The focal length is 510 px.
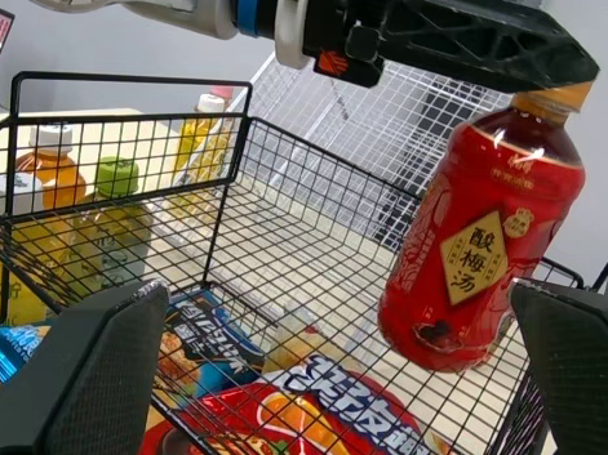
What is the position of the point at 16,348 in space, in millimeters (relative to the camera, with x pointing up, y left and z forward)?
(-68, 162, 278)

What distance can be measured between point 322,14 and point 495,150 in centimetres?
8.7

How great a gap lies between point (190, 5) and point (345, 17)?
6.8 cm

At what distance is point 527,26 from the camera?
0.174 m

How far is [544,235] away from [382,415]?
19.5 centimetres

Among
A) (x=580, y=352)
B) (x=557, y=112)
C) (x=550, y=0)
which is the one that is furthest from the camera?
(x=550, y=0)

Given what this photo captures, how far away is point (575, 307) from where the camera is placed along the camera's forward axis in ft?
0.268

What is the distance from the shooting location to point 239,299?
19.64 inches

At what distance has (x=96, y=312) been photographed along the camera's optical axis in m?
0.075

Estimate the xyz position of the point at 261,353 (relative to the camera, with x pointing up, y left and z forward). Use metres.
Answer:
(-0.097, 0.033, 0.380)

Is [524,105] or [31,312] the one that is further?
[31,312]

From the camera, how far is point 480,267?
8.07 inches

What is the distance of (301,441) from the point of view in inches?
11.82

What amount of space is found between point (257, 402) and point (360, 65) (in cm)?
20.6

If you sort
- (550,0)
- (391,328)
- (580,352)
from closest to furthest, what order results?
1. (580,352)
2. (391,328)
3. (550,0)

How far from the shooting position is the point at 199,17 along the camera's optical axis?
0.727 ft

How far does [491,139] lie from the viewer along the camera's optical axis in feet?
0.636

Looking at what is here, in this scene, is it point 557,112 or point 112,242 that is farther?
point 112,242

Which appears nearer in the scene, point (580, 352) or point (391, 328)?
point (580, 352)

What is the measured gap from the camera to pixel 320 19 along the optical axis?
0.206m

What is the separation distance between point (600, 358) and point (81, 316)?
7.7 centimetres

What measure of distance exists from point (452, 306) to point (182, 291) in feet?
0.862

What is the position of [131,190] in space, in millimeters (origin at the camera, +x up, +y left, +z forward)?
(27, 129, 375)
